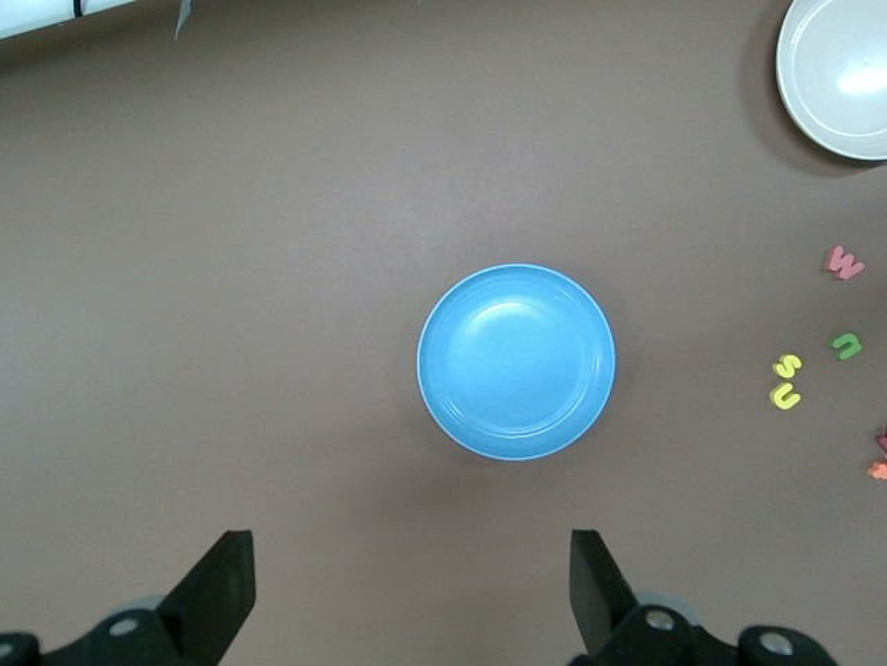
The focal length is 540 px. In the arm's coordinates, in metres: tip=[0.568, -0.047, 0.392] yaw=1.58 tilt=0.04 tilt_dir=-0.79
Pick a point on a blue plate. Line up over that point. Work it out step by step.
Blue plate: pixel (516, 360)
Going straight down, the gripper lands at: (449, 355)
Error right in the picture ~ 0.068 m
Error up in the picture ~ -0.006 m
Picture right, in the arm's axes = (cos(yaw), sin(yaw)) = (cos(1.58), sin(1.58)) = (-0.009, 1.000)
Picture up, in the arm's axes = (-sin(yaw), cos(yaw)) = (-1.000, -0.009)
Move = error right * picture right + error up * picture up = 0.068 * (-0.009, 1.000) + (-0.006) * (-1.000, -0.009) = (0.005, 0.068) m
Goal = tip + move = (0.568, -0.047) + (0.005, 0.068) = (0.573, 0.021) m
Length of the move = sqrt(0.005**2 + 0.068**2) = 0.068 m
Lined up before the move (within 0.02 m)? 0.068 >= 0.02, so no
